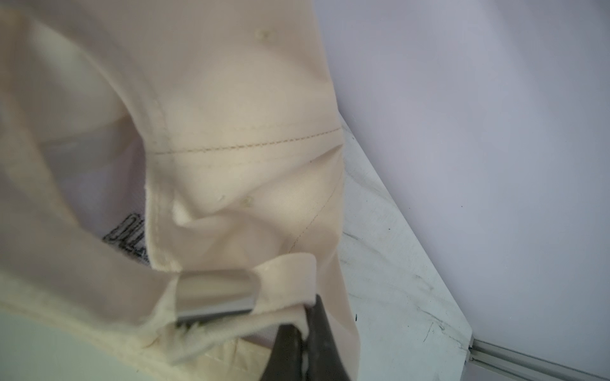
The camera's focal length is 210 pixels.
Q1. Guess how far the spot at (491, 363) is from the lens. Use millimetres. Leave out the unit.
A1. 402

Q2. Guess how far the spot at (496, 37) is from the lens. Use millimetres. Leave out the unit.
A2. 209

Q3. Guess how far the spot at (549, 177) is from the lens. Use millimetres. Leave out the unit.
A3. 234

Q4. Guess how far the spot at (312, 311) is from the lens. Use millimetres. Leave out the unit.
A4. 82

